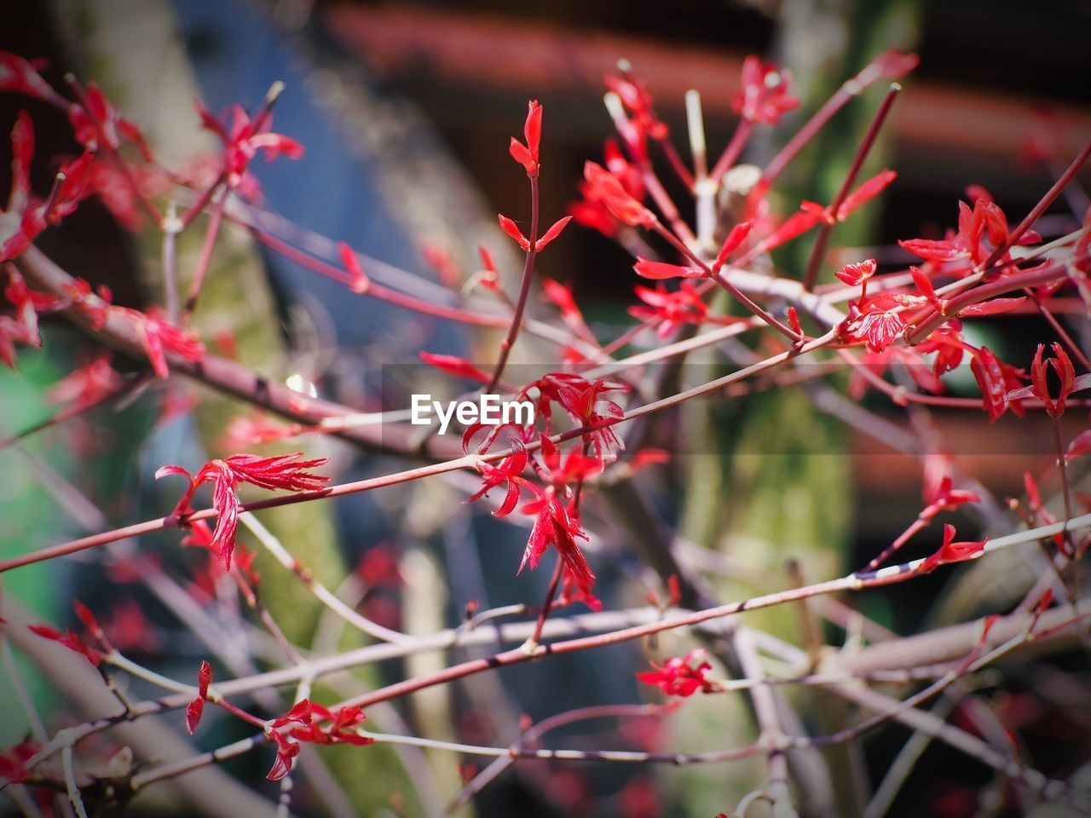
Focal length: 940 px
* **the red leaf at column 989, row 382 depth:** 18.9 cm
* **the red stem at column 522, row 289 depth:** 19.9 cm
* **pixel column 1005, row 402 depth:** 18.9 cm
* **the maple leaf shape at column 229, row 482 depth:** 18.5 cm
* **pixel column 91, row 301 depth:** 23.1 cm
